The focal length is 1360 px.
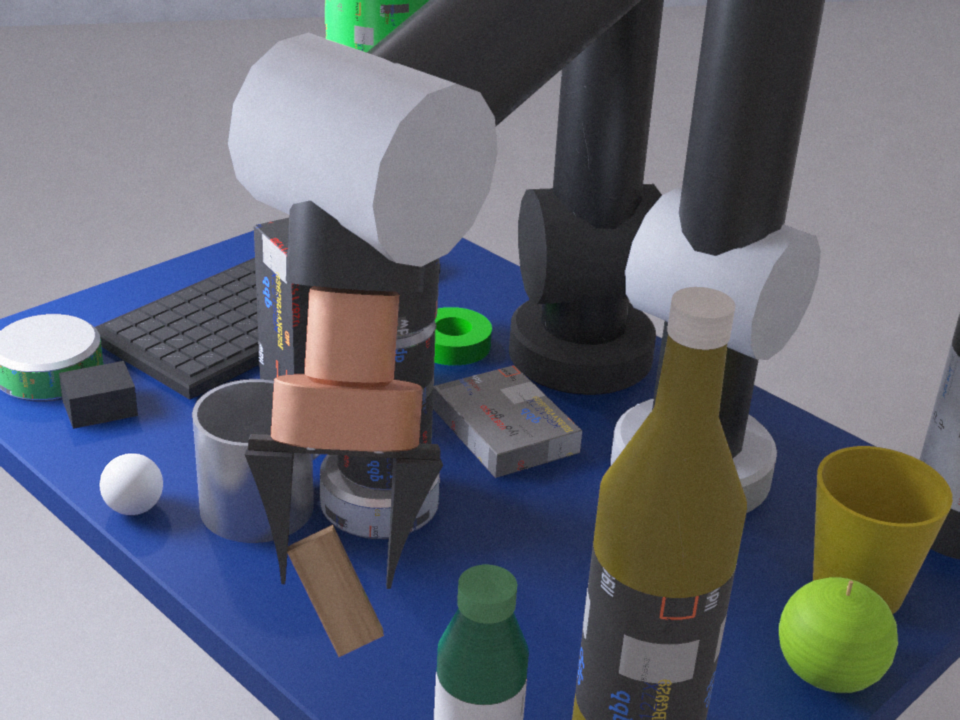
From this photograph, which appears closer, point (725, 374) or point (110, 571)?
point (725, 374)

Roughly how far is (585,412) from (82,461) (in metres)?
0.39

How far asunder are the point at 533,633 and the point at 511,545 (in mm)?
88

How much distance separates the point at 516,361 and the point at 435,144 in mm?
505

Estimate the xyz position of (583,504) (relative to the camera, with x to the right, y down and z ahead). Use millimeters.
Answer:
(76, 106, 993)

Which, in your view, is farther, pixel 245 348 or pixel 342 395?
pixel 245 348

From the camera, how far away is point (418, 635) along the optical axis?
0.87 metres

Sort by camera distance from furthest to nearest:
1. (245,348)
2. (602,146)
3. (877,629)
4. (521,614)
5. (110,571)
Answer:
(110,571)
(245,348)
(602,146)
(521,614)
(877,629)

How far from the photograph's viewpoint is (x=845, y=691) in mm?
825

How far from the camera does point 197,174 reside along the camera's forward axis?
2881mm

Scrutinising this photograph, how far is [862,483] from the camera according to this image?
3.038ft

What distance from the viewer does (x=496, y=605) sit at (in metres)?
0.68

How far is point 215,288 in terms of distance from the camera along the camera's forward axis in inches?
47.46

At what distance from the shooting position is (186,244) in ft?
8.56

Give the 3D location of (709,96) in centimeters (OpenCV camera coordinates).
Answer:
(14.4, -16.6, 85.2)

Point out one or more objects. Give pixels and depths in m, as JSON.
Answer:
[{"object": "can", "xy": [45, 354], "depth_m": 1.065}, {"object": "bottle", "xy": [482, 651], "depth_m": 0.688}]

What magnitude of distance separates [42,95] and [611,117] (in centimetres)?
251.4

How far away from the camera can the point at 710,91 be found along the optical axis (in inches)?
33.45
